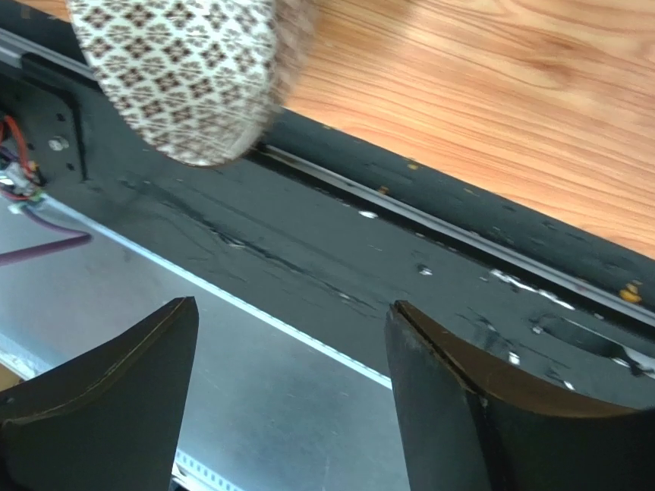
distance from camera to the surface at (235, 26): 0.164 meters
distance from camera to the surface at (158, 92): 0.192 meters
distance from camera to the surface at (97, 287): 0.446 meters
